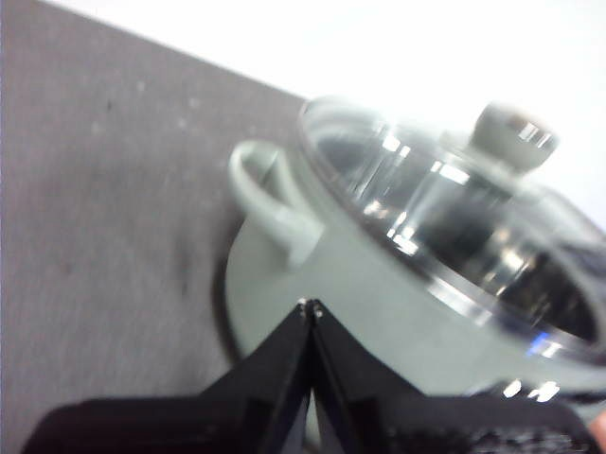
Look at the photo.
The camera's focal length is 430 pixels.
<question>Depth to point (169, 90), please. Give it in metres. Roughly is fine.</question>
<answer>~0.56 m</answer>
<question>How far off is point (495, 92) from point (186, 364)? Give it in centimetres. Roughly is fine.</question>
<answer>~89 cm</answer>
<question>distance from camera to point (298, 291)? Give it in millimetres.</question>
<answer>~216 mm</answer>
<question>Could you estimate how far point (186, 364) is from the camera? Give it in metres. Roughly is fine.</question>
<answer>~0.26 m</answer>
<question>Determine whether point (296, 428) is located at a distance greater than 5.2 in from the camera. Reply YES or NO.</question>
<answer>NO</answer>
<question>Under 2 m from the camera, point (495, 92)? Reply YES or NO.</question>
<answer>YES</answer>
